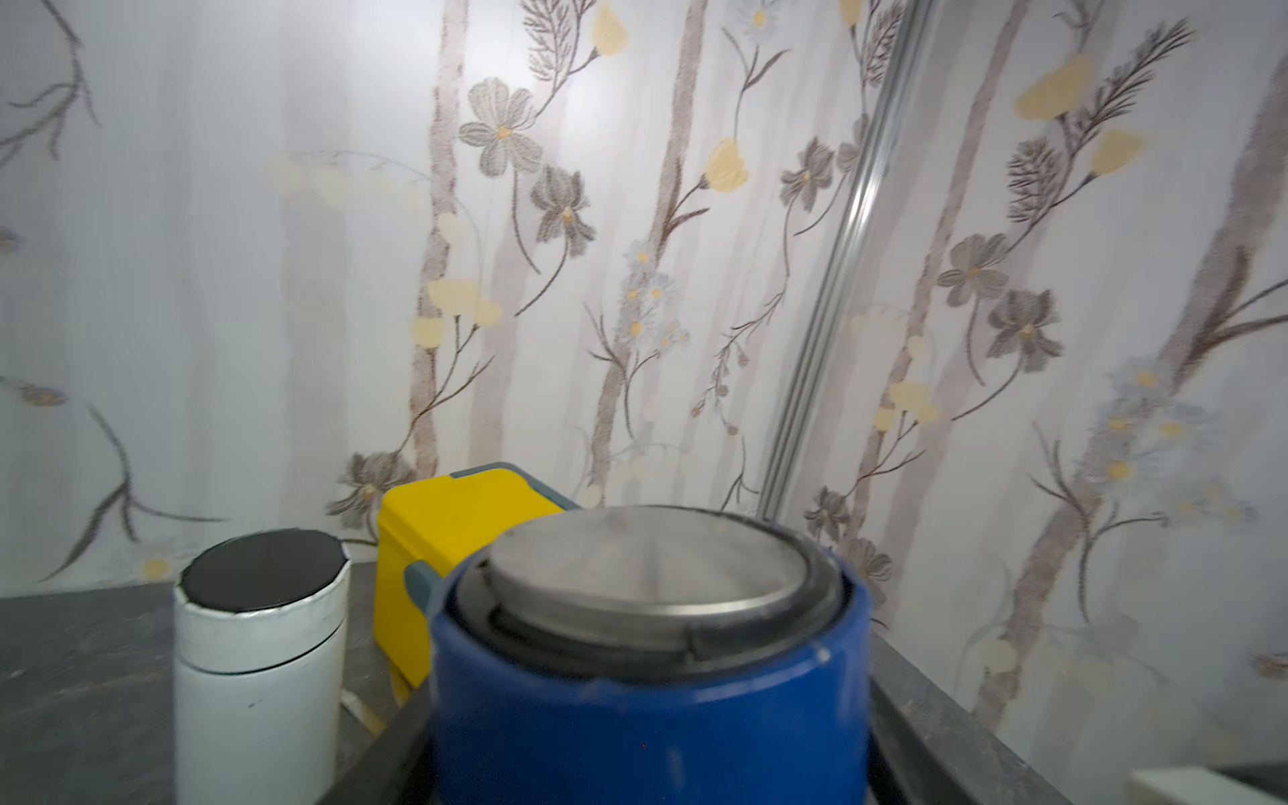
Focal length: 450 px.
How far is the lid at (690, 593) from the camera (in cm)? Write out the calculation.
Actual size ~ 6.0 cm
Edges: (457, 593), (842, 593)
Apparent size = 842 - 457 = 385 px
Distance = focal length * actual size / apparent size = 450 * 6.0 / 385 = 7.0 cm
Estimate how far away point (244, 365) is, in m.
0.46
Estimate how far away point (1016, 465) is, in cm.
61.5
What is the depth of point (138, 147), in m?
0.38
